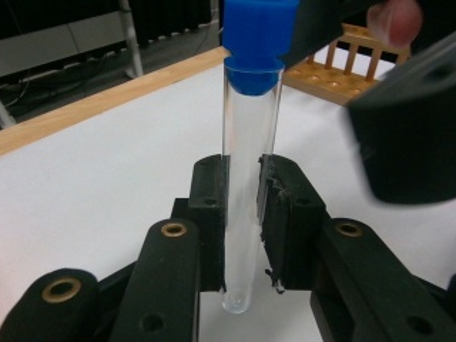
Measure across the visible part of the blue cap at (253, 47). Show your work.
Real span ≈ 1.2 cm
Edges: (225, 47), (288, 47)
Span in the image = 288 - 225 = 63 px
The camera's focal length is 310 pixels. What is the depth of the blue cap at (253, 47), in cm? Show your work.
Distance from the camera = focal length × real span / span in the image = 310 × 1.2 / 63 = 5.9 cm
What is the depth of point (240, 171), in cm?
7.5
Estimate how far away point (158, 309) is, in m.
0.05
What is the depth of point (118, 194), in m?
0.29
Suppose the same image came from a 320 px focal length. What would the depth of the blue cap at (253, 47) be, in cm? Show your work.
Distance from the camera = focal length × real span / span in the image = 320 × 1.2 / 63 = 6.1 cm
